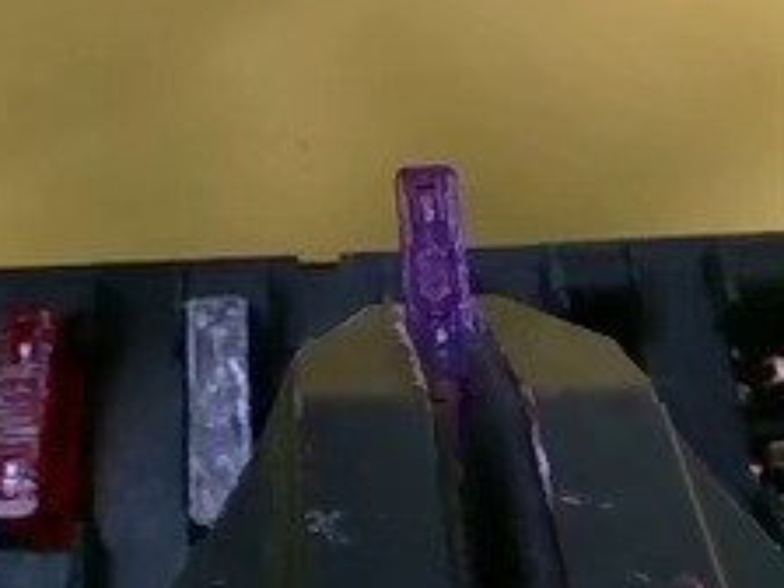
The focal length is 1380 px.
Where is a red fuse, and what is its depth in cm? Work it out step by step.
Location: (29, 446)
Edges: (28, 309), (28, 547)
Size in pixels = 547 - 309 = 238 px
True size ≈ 2.0 cm
Depth = focal length × true size / size in pixels = 1380 × 2.0 / 238 = 11.6 cm
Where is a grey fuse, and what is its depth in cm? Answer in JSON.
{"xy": [218, 323], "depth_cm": 11.9}
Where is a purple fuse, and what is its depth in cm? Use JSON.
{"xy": [435, 260], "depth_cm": 10.5}
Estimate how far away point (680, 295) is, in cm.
12.4
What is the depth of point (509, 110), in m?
0.16
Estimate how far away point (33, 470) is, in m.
0.11
